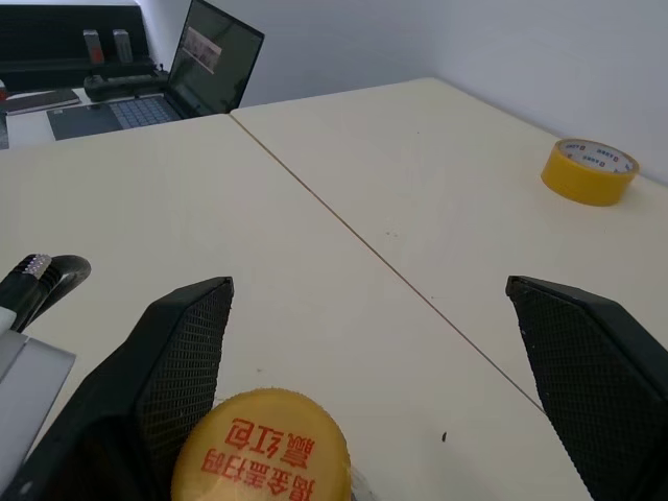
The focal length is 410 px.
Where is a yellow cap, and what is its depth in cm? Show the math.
Location: (267, 444)
Edges: (185, 444), (346, 444)
Span in the image = 346 - 185 = 161 px
Actual span: about 2.8 cm
Depth = focal length * actual span / span in the image = 410 * 2.8 / 161 = 7.1 cm
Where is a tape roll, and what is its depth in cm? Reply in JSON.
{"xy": [590, 172], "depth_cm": 43.0}
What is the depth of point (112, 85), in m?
0.92
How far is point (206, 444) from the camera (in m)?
0.07
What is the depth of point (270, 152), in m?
0.49
